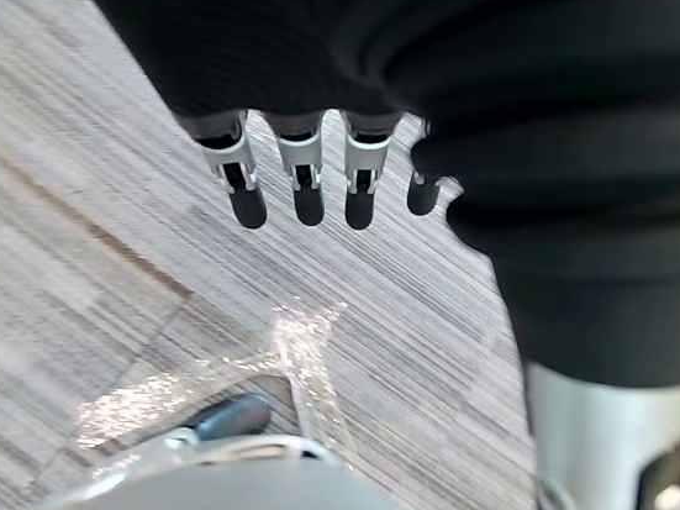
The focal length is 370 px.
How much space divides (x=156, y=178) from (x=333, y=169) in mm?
258

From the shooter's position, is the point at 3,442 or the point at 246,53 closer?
the point at 246,53

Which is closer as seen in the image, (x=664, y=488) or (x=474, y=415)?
(x=664, y=488)

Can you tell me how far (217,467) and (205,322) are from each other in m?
0.323

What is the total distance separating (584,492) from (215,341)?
48.1 cm

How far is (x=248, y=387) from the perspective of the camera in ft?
1.636

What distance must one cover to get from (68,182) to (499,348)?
0.664 m

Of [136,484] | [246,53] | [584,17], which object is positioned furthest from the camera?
[136,484]

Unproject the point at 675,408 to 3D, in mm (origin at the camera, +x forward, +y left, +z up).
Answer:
(69, -61, -28)

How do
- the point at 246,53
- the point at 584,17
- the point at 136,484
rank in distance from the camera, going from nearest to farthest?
the point at 584,17 < the point at 246,53 < the point at 136,484

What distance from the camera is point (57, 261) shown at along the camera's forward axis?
49.3cm

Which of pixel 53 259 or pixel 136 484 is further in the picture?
pixel 53 259

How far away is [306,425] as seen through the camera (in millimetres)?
505

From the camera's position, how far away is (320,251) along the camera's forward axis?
546 millimetres

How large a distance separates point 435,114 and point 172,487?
0.207m

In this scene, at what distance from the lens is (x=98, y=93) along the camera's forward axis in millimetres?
532

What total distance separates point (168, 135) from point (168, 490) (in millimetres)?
490

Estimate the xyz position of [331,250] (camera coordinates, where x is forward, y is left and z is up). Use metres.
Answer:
(0.549, 0.013, 0.007)

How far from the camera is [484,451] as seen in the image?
0.553 meters

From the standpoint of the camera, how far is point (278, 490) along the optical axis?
0.183m

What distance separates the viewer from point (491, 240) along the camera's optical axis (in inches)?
2.70

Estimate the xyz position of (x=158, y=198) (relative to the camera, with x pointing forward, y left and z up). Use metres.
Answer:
(0.521, 0.257, 0.080)

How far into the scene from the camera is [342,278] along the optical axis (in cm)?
54.3
